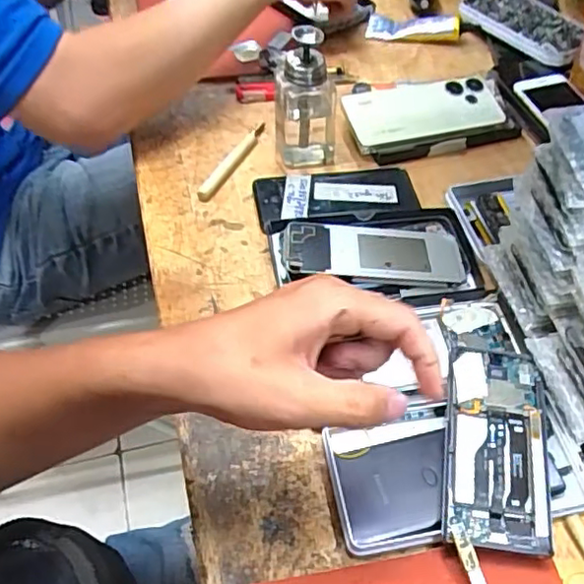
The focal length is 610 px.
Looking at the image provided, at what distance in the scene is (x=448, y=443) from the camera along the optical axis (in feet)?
1.369

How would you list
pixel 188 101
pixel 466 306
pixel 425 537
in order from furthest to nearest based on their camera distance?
pixel 188 101 > pixel 466 306 > pixel 425 537

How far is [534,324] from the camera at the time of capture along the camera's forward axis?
474 mm

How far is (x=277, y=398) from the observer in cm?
27.4

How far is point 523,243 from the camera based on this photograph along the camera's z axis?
48.5cm

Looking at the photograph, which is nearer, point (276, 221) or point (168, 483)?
point (276, 221)

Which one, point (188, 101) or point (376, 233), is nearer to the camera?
point (376, 233)

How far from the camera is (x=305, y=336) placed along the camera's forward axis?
0.288 m

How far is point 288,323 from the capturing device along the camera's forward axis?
0.287m

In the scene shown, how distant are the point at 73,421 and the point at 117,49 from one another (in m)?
0.373

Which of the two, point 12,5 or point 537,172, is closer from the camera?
point 537,172

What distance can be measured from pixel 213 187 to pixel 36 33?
0.583 ft

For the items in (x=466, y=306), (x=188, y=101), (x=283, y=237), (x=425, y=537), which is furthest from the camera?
(x=188, y=101)

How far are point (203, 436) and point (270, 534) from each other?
0.090 meters

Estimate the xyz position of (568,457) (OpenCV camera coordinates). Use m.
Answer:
(0.207, 0.123, 0.424)

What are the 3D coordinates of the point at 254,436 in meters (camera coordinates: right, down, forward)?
(-0.027, 0.109, 0.446)

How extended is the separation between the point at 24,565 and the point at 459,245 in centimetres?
43.6

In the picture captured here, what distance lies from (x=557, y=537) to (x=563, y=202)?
0.233 m

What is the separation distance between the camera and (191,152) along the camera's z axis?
25.73 inches

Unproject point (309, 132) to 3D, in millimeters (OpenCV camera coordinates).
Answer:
(20, -150, 624)

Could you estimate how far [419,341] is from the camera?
29.8 cm

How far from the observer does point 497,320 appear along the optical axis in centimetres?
49.2

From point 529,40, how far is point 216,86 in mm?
364
